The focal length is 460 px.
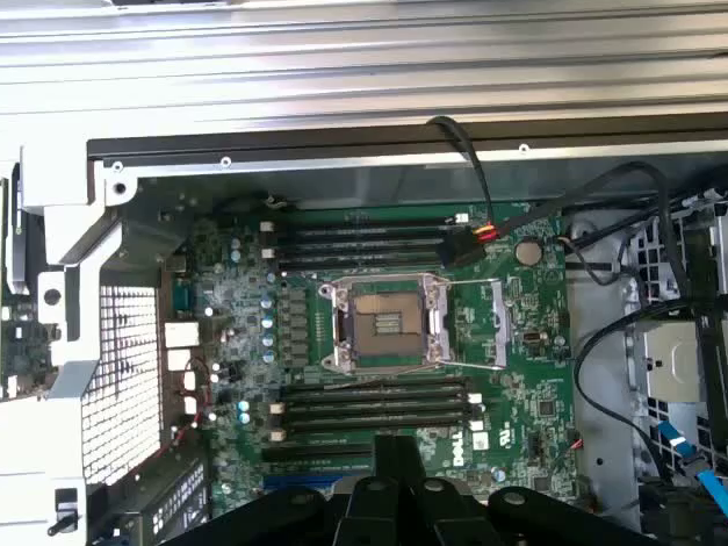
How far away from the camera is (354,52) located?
0.383 metres

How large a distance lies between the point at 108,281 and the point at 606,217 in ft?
1.217

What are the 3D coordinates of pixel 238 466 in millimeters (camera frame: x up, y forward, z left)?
(-152, 355, 99)

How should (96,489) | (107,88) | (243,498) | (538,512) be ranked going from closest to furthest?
(538,512) → (96,489) → (243,498) → (107,88)

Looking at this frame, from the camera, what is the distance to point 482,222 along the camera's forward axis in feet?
1.203

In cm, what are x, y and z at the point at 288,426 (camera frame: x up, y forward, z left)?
(-11.9, 35.1, 5.8)

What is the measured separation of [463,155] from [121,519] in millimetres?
260

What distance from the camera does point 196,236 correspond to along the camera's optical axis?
364mm

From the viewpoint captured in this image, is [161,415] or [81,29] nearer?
[161,415]

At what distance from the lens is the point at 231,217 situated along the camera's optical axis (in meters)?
0.365

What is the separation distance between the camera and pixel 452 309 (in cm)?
36.2

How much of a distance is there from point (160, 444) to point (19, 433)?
0.145 m

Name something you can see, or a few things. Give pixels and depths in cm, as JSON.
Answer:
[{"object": "bare processor socket", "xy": [384, 324], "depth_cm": 36.0}]

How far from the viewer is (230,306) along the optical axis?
0.361m

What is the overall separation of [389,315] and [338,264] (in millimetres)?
57

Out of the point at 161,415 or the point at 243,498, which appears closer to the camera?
the point at 161,415

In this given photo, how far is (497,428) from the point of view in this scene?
14.11 inches

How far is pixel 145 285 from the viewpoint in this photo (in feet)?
1.013
